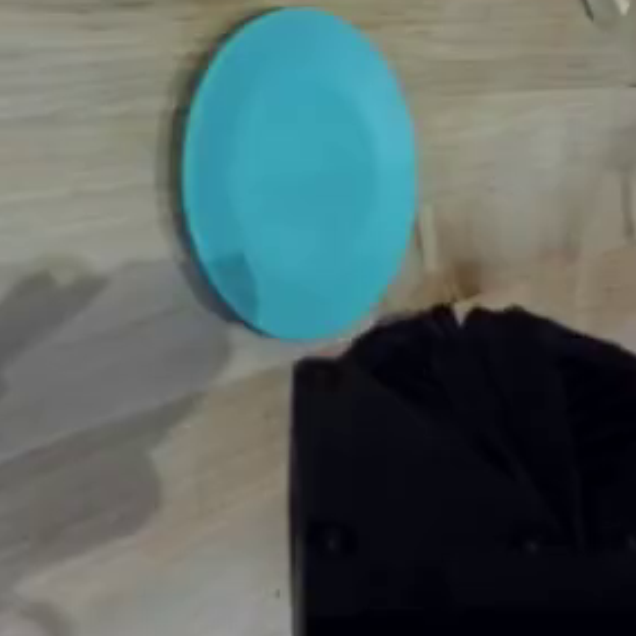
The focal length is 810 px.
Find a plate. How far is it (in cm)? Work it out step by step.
Location: (301, 173)
Edges: (294, 7), (294, 341)
Apparent size = 341 - 7 = 334 px
Real size: about 11.5 cm
Depth = focal length * real size / apparent size = 810 * 11.5 / 334 = 27.9 cm
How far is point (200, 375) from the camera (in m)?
0.27
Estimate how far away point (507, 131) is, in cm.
38.5
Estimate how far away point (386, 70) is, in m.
0.31
